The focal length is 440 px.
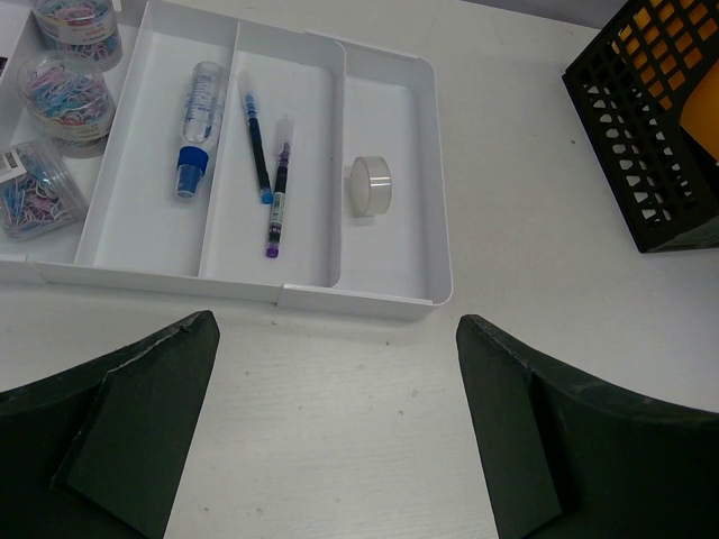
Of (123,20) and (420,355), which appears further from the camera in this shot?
(123,20)

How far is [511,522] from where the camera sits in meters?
0.099

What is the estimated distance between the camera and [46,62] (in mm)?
322

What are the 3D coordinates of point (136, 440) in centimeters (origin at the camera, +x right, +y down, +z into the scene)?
(-4.8, 3.7, 9.7)

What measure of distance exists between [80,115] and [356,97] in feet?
0.835

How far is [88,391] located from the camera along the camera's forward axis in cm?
8.1

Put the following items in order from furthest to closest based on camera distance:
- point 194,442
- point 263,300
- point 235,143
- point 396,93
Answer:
point 396,93 > point 235,143 > point 263,300 > point 194,442

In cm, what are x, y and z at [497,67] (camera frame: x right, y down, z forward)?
(18.0, -25.4, 54.0)

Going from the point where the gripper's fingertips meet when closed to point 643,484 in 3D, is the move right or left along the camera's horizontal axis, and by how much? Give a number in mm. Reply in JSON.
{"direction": "right", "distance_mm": 43}

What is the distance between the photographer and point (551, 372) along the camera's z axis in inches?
3.62

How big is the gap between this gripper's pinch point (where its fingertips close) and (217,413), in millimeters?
202

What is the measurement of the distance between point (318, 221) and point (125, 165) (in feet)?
0.541

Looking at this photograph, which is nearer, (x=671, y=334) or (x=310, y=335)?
(x=310, y=335)

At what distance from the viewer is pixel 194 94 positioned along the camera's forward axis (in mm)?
369

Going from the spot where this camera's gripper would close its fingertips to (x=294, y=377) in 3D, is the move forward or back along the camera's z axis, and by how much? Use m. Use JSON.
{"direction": "forward", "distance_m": 0.185}

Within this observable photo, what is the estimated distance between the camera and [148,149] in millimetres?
369

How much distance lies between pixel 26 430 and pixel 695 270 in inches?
24.36

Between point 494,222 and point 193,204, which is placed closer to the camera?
point 193,204

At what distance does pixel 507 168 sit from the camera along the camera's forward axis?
479 mm

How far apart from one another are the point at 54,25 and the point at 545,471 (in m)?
0.438

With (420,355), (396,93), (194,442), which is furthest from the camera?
(396,93)

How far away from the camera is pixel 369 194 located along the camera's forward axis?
37.1 centimetres

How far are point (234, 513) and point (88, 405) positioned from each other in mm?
252

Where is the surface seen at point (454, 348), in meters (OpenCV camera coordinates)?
(0.089, 0.064, 0.379)

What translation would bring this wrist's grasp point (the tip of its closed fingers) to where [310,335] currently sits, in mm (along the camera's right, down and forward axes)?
(-27, 32, 201)

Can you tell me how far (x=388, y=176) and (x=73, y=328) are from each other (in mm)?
263

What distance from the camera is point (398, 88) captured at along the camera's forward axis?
1.556 feet
